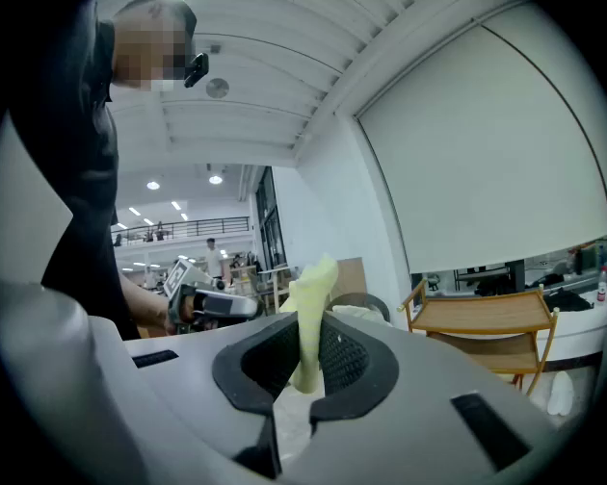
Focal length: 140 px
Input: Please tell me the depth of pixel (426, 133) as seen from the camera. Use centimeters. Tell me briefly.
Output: Along the camera's viewing axis, pixel (426, 133) is 79.1 centimeters out.
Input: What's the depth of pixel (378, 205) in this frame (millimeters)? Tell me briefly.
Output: The camera sees pixel (378, 205) at a depth of 1175 millimeters.
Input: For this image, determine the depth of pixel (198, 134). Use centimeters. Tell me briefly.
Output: Pixel (198, 134) sits 148.9 centimeters from the camera.
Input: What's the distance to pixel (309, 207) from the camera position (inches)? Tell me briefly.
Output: The camera sees pixel (309, 207) at a depth of 75.6 inches.
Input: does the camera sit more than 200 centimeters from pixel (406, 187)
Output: no
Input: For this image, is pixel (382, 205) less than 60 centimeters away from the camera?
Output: no
